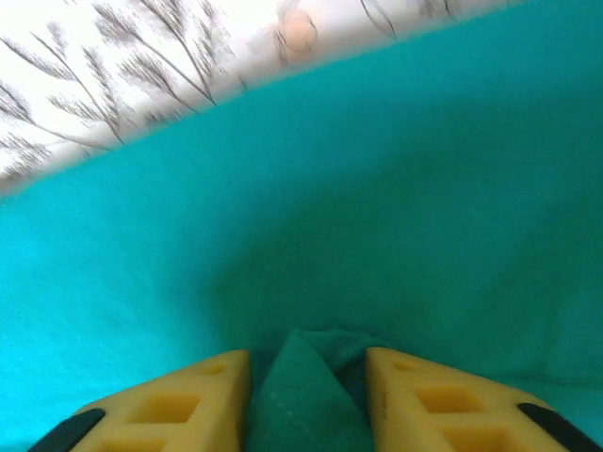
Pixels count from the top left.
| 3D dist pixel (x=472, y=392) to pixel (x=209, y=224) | 7.3 centimetres. |
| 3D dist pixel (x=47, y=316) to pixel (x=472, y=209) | 12.6 centimetres. |
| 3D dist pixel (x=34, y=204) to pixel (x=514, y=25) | 13.8 centimetres. |
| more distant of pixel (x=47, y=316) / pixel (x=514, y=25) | Pixel (x=47, y=316). |
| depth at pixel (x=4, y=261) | 10.9 centimetres. |
